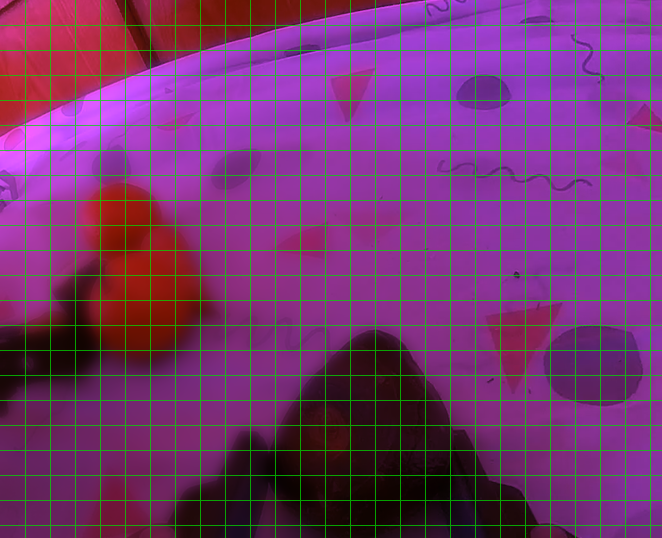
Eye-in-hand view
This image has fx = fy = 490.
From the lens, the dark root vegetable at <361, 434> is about 0.099m away.
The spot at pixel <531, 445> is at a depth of 0.111m.
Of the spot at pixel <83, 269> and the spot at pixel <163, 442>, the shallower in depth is the spot at pixel <163, 442>.
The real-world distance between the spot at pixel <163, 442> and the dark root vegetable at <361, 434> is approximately 0.076m.
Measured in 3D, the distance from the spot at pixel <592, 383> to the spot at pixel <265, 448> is 0.088m.
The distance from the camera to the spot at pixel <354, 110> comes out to 0.257m.
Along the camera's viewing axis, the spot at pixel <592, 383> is 0.118m out.
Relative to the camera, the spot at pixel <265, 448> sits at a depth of 0.109m.
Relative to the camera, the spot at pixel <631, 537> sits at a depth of 0.085m.
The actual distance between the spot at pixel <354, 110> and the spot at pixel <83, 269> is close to 0.160m.
